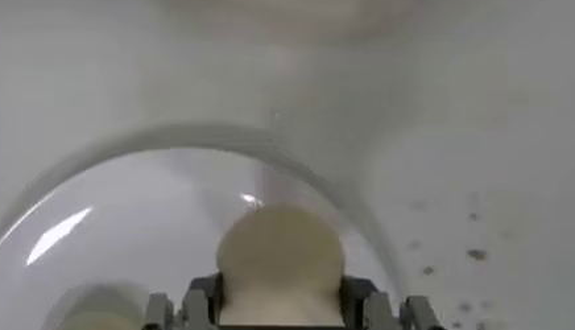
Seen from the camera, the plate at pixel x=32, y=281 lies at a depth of 30.6 cm.
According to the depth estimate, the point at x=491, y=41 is 39.4 cm from the camera.
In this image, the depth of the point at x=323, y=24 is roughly 37.8 cm.
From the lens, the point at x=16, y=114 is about 33.2 cm away.
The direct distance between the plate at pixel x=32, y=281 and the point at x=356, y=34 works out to 32.7 cm.
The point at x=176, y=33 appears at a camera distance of 35.9 cm.
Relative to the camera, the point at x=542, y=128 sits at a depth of 38.9 cm.
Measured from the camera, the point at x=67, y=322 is 29.7 cm away.
